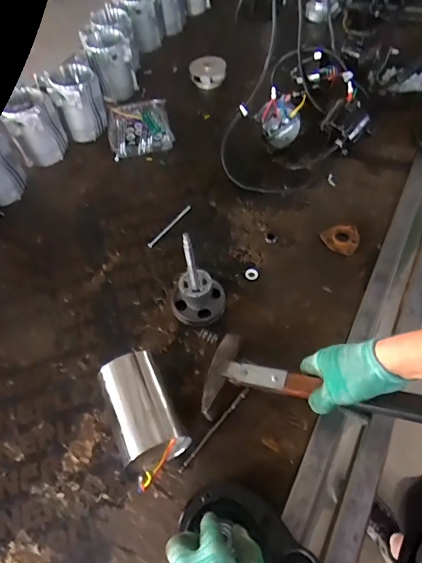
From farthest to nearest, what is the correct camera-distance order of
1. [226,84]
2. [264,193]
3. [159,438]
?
[226,84]
[264,193]
[159,438]

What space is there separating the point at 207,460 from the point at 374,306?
358mm

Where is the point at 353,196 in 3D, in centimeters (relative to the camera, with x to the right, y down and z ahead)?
(28.3, -16.9, 80.5)

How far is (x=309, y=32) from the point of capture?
1211mm

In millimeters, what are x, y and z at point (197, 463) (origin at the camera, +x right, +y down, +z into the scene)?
(-18, 249, 555)

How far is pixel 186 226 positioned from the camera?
31.91 inches

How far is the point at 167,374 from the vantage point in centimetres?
62.9

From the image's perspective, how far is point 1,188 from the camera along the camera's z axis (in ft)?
2.720

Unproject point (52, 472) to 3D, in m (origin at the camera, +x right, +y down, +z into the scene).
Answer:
(-0.220, 0.264, 0.563)

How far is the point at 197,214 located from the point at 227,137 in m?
0.184

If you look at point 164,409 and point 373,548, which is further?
point 373,548

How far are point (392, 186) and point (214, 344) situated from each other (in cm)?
48.9

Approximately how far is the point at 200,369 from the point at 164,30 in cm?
103.0

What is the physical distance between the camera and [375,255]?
728 millimetres

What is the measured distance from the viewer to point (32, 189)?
2.928 feet

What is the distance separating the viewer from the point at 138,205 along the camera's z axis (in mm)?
858

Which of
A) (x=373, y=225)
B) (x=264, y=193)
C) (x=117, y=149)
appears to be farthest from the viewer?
(x=117, y=149)

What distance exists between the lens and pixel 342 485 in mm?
1176

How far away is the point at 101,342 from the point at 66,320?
77mm

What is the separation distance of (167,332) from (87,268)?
0.210m

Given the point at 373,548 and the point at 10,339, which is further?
the point at 373,548

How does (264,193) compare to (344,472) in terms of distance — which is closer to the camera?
(264,193)

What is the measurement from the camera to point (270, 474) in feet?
1.773
